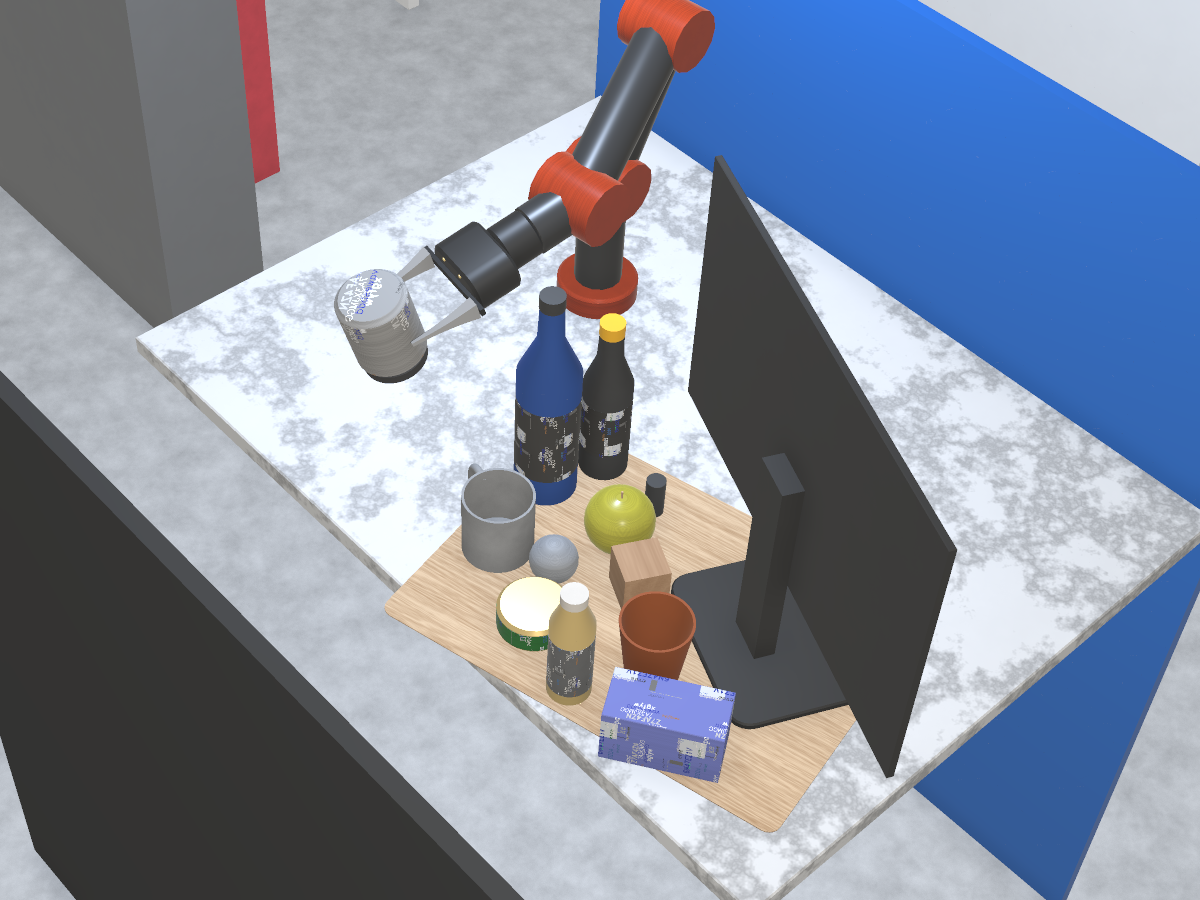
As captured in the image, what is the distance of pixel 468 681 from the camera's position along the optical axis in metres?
3.238

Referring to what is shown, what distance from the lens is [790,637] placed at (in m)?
2.178

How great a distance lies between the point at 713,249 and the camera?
2085 millimetres

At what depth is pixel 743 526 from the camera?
2.301 meters

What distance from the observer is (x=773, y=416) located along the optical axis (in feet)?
6.605

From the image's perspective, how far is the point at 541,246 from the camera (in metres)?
2.241

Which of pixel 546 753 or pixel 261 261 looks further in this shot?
pixel 261 261

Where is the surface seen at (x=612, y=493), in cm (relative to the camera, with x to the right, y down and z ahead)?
(1.4, 5.0, 222.5)

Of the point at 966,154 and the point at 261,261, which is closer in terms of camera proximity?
the point at 966,154

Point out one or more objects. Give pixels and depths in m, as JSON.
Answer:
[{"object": "cube", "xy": [638, 569], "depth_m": 2.177}, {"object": "mug", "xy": [497, 505], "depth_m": 2.271}]

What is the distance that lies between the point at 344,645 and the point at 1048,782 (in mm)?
1176

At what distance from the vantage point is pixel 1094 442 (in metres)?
2.427

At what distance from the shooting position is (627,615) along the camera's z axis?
2093 millimetres

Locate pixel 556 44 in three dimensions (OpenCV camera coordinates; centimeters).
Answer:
(-10.0, -93.4, 448.7)

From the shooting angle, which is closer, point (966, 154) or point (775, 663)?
point (775, 663)

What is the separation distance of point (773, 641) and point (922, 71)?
72.7cm

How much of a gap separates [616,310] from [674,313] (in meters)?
0.080

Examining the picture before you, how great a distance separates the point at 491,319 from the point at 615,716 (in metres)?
0.698
